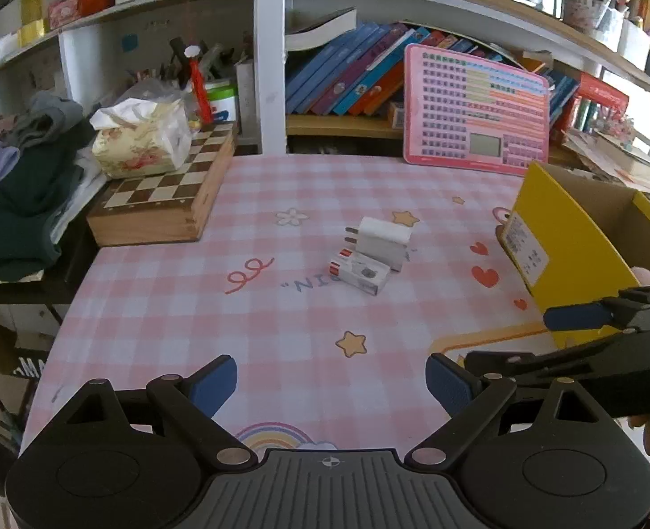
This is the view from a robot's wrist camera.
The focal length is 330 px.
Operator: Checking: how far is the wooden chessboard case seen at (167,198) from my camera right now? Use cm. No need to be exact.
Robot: 34 cm
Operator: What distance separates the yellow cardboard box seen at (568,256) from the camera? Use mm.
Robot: 261 mm
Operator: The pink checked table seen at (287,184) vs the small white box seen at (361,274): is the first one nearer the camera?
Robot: no
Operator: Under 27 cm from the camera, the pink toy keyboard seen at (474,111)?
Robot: no
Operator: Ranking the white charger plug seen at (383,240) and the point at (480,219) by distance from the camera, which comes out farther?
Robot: the point at (480,219)
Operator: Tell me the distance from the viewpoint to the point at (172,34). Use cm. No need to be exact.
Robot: 59 cm
